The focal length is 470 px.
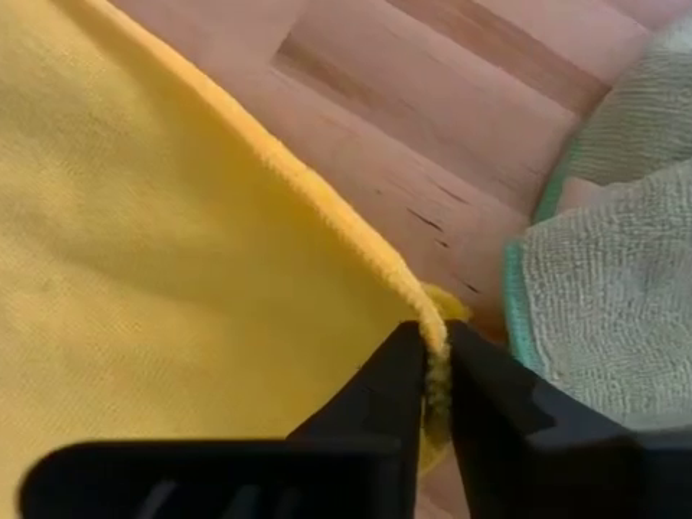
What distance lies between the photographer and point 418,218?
17.1 cm

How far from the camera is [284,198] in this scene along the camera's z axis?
160mm

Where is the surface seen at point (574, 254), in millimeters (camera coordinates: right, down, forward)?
(65, -1, 126)

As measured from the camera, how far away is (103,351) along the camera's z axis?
0.562 ft

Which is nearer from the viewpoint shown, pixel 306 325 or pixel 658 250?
pixel 658 250

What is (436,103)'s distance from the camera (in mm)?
173

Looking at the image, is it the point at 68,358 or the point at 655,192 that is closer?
the point at 655,192

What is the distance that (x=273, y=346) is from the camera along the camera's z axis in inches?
6.54

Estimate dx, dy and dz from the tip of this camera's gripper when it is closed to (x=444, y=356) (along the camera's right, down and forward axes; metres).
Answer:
(-0.001, 0.001, -0.014)

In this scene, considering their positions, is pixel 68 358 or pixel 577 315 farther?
pixel 68 358

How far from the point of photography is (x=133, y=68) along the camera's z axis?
16.6 centimetres

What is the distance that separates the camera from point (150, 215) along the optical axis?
169 mm

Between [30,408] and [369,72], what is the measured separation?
0.170m

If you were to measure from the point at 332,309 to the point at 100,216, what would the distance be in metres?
0.088

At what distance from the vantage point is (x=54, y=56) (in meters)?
0.169

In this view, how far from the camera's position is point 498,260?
169 mm

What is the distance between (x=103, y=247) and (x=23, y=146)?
44 mm

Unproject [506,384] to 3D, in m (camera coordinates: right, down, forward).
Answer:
(0.025, 0.019, 0.070)

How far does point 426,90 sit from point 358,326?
0.091m

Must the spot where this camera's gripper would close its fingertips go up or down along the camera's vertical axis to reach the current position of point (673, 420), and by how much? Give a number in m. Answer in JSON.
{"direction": "down", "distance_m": 0.028}

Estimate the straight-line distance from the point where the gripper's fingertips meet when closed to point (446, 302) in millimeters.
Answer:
62

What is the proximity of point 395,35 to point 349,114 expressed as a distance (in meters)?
0.035

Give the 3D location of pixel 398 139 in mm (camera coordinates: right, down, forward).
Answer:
(20, -45, 173)

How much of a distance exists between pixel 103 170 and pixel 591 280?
164 mm

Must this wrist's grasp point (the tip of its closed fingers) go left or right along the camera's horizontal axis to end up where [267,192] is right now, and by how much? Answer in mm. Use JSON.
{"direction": "left", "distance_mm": 47}
